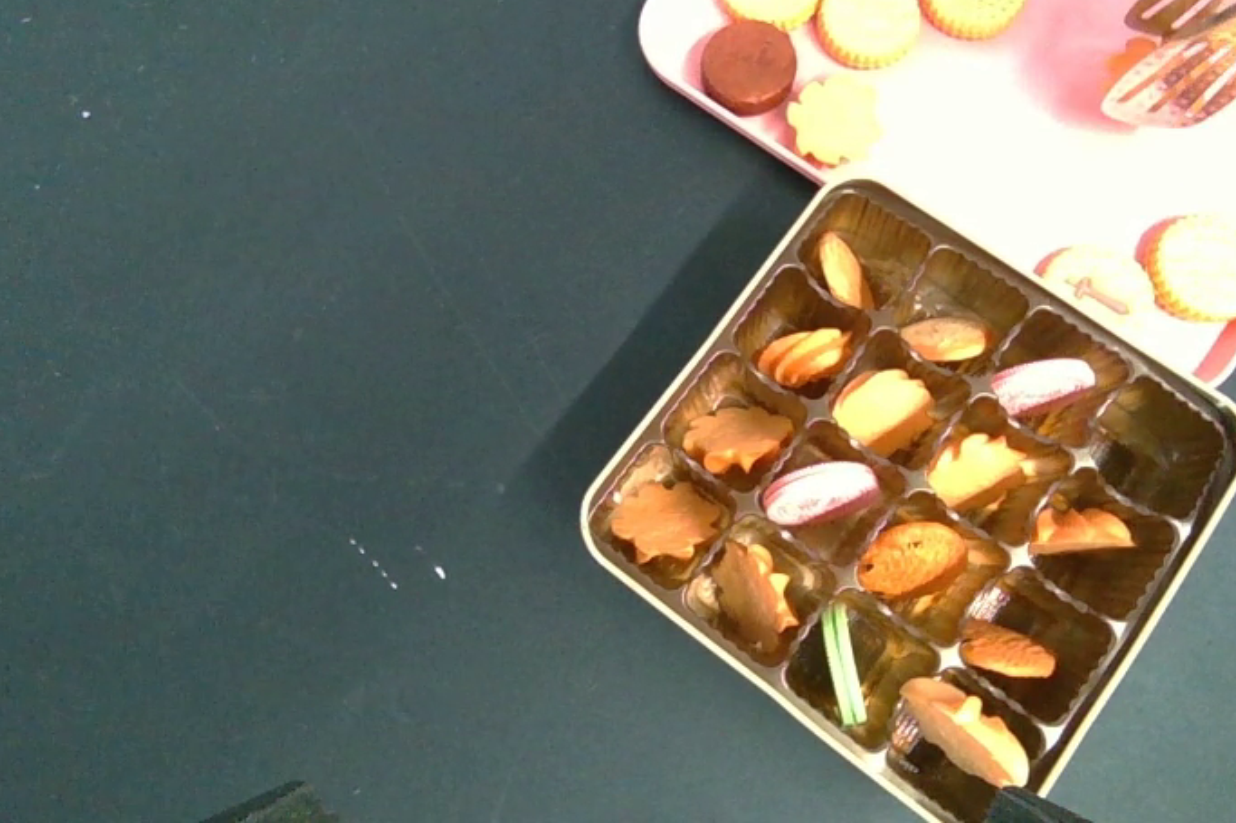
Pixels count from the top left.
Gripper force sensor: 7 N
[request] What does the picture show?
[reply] A square box divided into compartments holding cookie-like treats sits on a dark surface, partly over a pink tray with more treats and a slotted utensil.
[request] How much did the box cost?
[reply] Can't tell from the photo.
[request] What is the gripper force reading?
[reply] The gripper force reading is 7 N.
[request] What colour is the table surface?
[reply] The surface is a dark blue-green grey.
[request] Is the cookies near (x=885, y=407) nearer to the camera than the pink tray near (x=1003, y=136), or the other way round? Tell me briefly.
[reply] That would be the cookies.
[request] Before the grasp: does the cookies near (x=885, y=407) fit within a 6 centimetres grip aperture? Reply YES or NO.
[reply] YES
